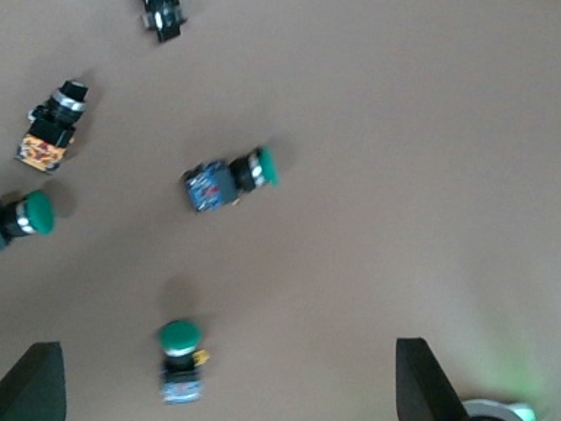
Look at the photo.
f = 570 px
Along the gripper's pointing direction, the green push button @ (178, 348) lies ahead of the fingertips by 0.352 metres.
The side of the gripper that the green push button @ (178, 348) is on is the left.
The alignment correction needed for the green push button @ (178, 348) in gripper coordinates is 0.070 metres to the left and 0.175 metres down.
